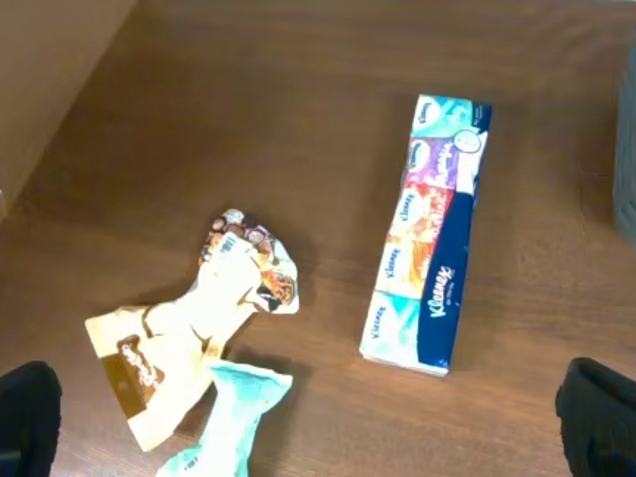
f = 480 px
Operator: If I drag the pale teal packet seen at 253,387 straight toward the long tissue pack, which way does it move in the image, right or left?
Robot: Right.
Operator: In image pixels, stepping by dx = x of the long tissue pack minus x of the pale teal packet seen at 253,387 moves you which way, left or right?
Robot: Right.
